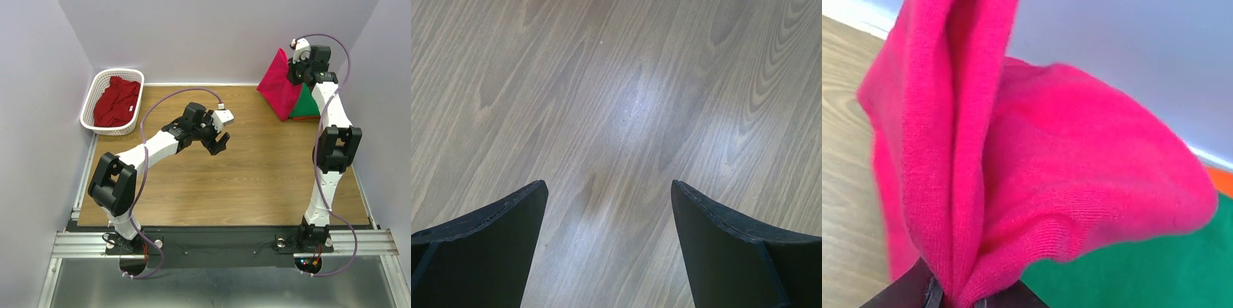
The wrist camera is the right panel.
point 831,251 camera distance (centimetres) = 31.3
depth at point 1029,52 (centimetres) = 33.4
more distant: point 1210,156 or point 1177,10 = point 1210,156
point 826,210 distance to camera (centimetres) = 32.0
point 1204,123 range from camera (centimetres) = 35.3
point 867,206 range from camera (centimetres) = 32.8
